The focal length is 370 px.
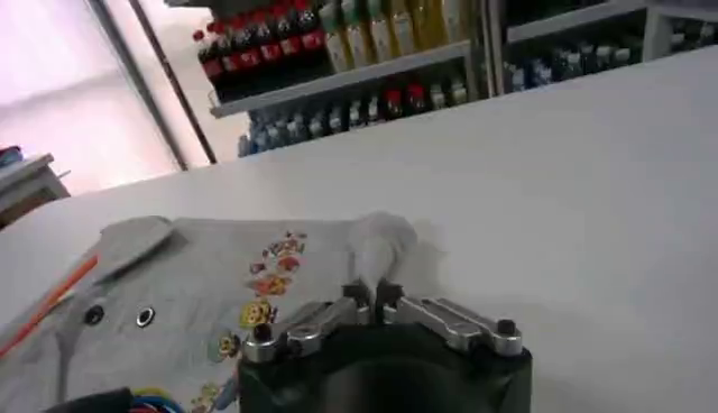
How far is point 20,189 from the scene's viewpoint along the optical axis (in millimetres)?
977

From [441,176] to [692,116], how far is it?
22.0 cm

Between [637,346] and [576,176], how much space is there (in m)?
0.154

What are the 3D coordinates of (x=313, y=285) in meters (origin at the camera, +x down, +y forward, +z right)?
(0.050, 0.258, -0.035)

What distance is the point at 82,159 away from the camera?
2.222 meters

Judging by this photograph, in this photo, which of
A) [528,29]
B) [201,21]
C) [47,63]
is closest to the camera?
[528,29]

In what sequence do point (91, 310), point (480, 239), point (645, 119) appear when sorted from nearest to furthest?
point (480, 239), point (91, 310), point (645, 119)

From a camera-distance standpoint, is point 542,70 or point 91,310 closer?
point 91,310

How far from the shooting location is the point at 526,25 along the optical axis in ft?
3.449

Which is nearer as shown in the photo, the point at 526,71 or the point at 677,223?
the point at 677,223

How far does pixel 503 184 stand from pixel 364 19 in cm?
101.9

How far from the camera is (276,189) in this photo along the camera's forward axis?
41.0cm

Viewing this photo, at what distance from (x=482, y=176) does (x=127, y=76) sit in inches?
84.38

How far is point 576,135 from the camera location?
34.0cm

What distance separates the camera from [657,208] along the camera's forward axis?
0.774 feet

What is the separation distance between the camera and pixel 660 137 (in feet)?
0.988

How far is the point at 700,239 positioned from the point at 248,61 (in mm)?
1254

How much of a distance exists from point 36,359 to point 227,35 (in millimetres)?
1170

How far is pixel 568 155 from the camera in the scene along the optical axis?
0.314 meters

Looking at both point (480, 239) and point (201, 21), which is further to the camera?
point (201, 21)

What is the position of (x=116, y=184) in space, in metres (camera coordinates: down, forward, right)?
(-0.179, 2.294, -1.542)

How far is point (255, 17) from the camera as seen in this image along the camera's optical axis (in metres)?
1.210

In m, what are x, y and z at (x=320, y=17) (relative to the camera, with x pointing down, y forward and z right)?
(-0.606, 1.144, -0.134)
